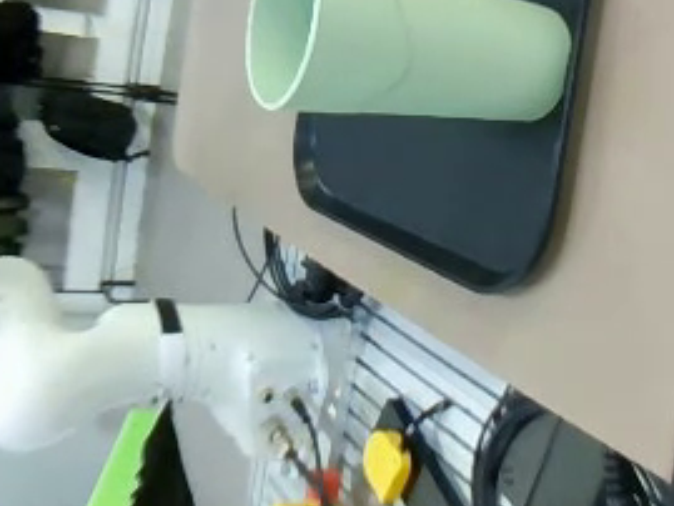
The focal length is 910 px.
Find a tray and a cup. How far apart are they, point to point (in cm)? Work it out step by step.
Tray: pixel (457, 194), depth ≈ 56.9 cm
Cup: pixel (357, 31), depth ≈ 40.6 cm
Gap across the image ≈ 9.5 cm
Depth gap = 56.9 - 40.6 = 16.3 cm
Total distance = √(gap across the image² + depth gap²) = √(9.5² + 16.3²) = 18.9 cm
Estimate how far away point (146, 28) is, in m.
4.127
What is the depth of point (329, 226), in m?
0.719
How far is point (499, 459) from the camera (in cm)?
72.1
